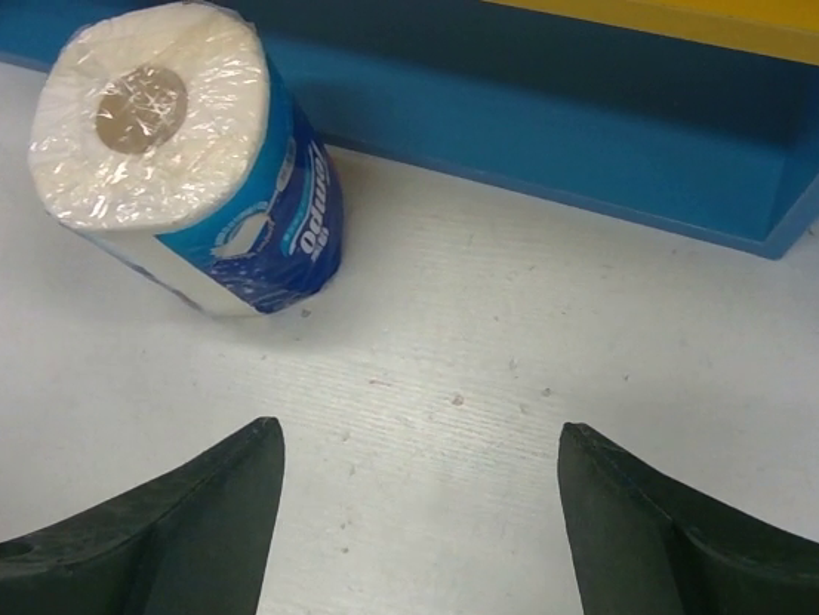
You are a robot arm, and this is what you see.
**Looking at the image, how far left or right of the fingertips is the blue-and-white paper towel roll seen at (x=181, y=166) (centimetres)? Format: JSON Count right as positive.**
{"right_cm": -9.1}

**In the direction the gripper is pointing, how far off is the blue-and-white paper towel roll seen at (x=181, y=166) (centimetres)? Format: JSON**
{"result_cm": 12.8}

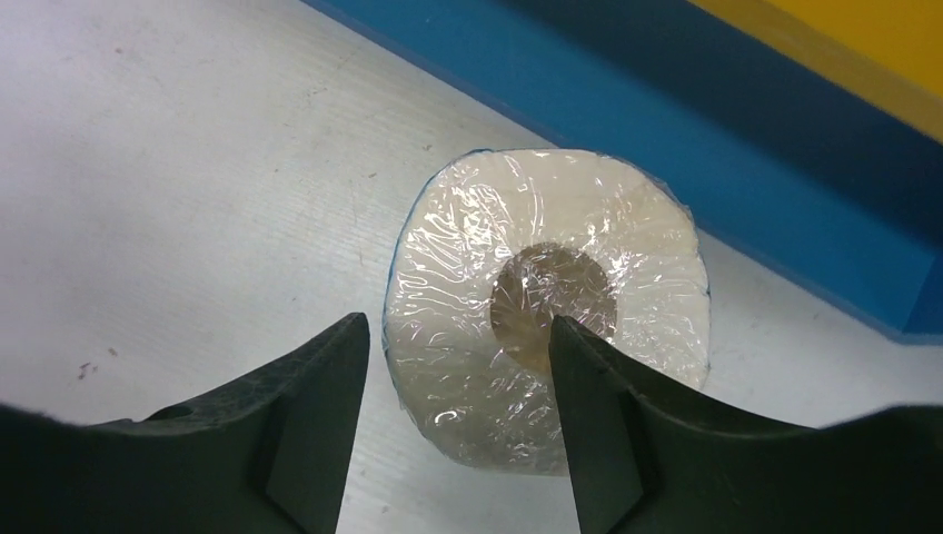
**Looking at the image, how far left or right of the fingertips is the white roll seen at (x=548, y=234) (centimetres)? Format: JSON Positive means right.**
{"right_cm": 2.8}

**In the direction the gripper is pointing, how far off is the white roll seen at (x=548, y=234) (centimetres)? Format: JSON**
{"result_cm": 2.0}

